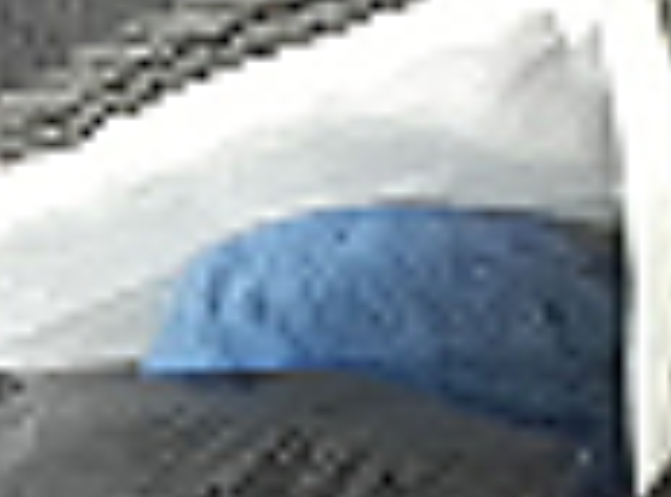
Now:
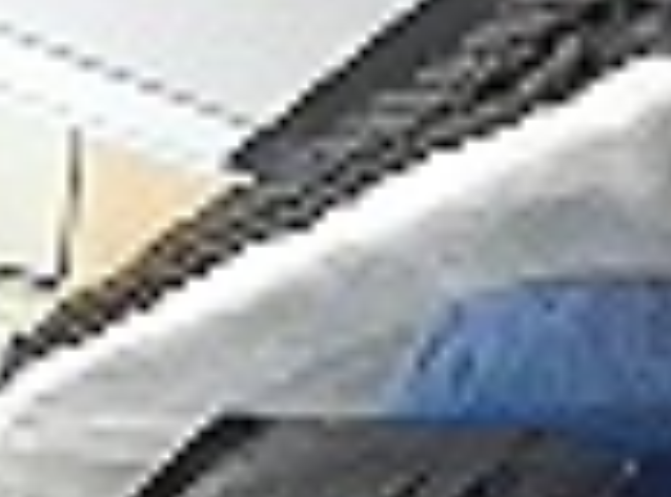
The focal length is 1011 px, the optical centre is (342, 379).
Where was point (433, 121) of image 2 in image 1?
[249, 23]
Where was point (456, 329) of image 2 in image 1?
[240, 265]
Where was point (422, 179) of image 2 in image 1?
[229, 90]
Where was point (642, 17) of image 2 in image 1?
out of view
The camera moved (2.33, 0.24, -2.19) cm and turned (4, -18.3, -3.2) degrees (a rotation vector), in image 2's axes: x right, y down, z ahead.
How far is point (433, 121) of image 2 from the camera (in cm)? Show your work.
Same point in image 1: (249, 23)
Lens distortion: small
With the camera's turn undone = (249, 23) rotated by (-4, 18.3, 3.2) degrees = (593, 98)
Disparity in x = 593 - 433 = 160 px
Pixels from centre = 593 - 342 = 251 px
Depth = (focal length * move right - pixels from centre * move ahead) / disparity = (1011 * 2.33 - 251 * (-2.19)) / 160 = (2355.63 - (-549.69)) / 160 = 2905.32 / 160 = 18.2 cm
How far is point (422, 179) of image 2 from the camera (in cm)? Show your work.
Same point in image 1: (229, 90)
Lens distortion: small
With the camera's turn undone = (229, 90) rotated by (-4, 18.3, 3.2) degrees = (569, 164)
Disparity in x = 569 - 422 = 147 px
Pixels from centre = 569 - 342 = 227 px
Depth = (focal length * move right - pixels from centre * move ahead) / disparity = (1011 * 2.33 - 227 * (-2.19)) / 147 = (2355.63 - (-497.13)) / 147 = 2852.76 / 147 = 19.4 cm
